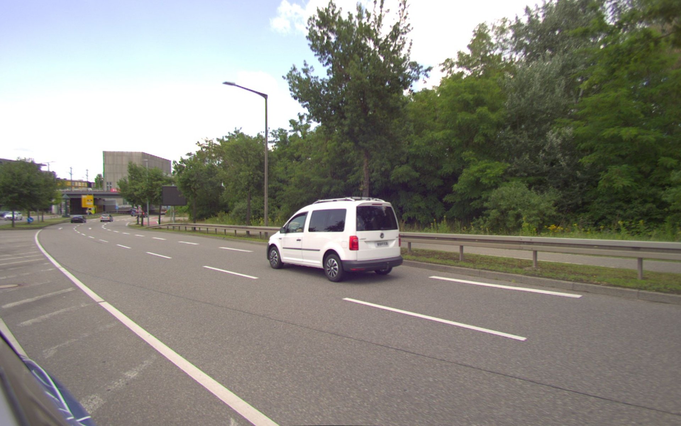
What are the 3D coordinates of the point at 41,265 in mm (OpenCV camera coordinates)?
(-9930, 1761, 11952)

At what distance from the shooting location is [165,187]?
136ft

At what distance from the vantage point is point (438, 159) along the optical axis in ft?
66.6

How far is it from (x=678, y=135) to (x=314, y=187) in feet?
61.2

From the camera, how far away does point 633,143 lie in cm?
1463

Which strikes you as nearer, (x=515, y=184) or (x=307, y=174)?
(x=515, y=184)

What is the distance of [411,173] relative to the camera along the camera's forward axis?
68.6ft

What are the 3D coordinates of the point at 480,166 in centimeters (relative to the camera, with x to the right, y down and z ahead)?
(759, -232, 1851)

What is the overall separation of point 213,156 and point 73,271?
4783 cm

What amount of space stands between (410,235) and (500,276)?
9.10ft

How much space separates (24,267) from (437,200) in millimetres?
19652

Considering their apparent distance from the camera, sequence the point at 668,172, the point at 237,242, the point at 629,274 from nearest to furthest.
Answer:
the point at 629,274, the point at 668,172, the point at 237,242

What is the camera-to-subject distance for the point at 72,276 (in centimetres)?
958

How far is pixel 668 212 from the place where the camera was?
14.1m

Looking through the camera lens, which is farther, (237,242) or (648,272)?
(237,242)

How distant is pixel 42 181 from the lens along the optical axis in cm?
5287

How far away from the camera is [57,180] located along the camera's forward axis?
5638cm

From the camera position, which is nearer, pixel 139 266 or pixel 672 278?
pixel 672 278

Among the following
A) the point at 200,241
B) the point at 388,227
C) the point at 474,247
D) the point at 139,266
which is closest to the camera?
the point at 388,227

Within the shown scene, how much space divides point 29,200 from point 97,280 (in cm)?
4702

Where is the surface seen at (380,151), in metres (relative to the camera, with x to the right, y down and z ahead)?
(1.70, -2.19, 13.23)

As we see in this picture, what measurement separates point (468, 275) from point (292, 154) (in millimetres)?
29509

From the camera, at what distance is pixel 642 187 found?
1441 centimetres
